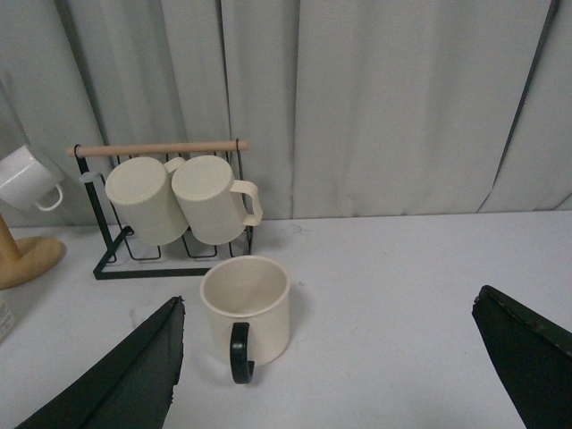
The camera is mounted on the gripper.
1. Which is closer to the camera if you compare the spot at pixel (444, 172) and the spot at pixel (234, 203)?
It's the spot at pixel (234, 203).
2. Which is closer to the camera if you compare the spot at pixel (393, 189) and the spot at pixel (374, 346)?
It's the spot at pixel (374, 346).
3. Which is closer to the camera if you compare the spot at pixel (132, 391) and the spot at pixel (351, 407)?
It's the spot at pixel (132, 391).
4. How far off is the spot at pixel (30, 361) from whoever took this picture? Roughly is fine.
That's 0.39 m.
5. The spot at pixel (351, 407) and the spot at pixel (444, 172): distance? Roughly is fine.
Roughly 0.40 m in a straight line.
